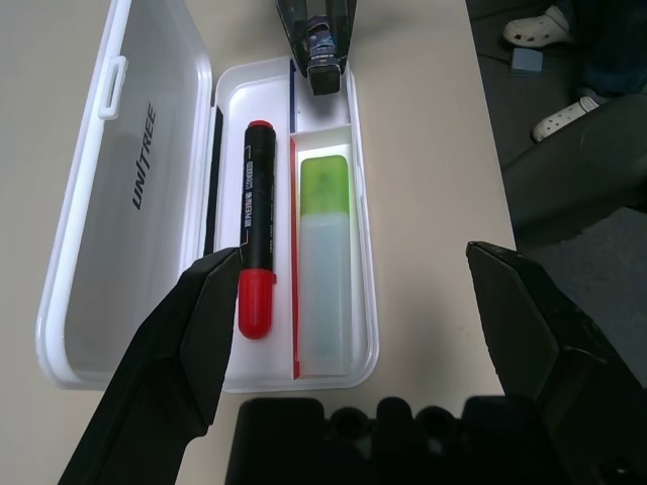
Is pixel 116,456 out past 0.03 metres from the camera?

yes

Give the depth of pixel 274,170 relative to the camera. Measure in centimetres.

23.7

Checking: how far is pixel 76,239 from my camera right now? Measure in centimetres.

12.4

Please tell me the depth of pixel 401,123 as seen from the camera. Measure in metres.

0.240

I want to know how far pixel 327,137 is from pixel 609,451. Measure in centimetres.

20.1

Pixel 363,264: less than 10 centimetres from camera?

no

